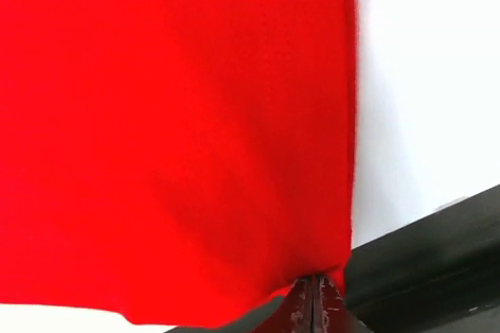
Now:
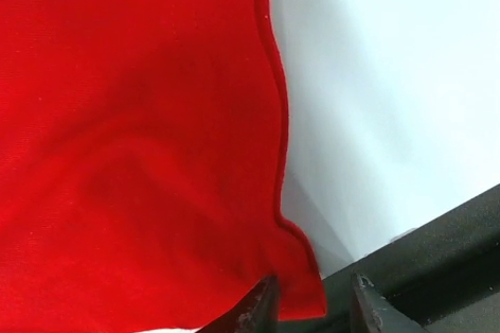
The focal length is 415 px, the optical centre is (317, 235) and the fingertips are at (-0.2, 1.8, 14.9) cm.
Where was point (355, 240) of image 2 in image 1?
[398, 203]
